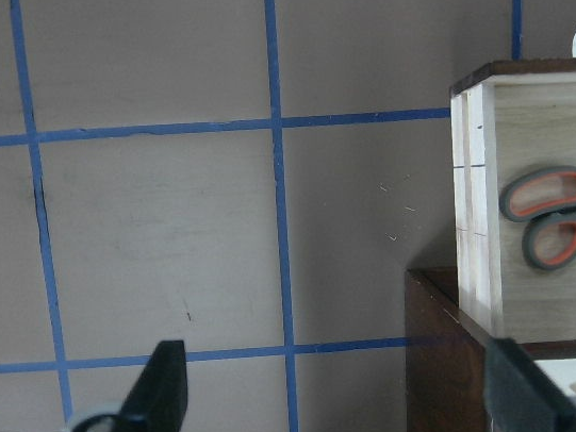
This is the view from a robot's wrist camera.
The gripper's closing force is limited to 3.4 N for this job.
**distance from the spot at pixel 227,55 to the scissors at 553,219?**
In the real scene, the spot at pixel 227,55 and the scissors at 553,219 are separated by 13.1 in, point to point.

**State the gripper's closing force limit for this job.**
The closing force limit is 3.4 N.

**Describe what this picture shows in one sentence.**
A wrist or gripper camera looks down at a grey tiled floor with blue grout lines, beside a dark brown wooden piece of furniture and an open, light-coloured drawer holding scissors with dark and red handles.

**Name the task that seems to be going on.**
Possibly opening or closing a drawer, or handling the scissors in it

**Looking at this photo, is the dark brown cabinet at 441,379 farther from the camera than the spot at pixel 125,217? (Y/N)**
N.

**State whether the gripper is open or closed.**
Open

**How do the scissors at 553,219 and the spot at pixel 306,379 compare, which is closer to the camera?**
For the scissors at 553,219 versus the spot at pixel 306,379, closer to the camera is the scissors at 553,219.

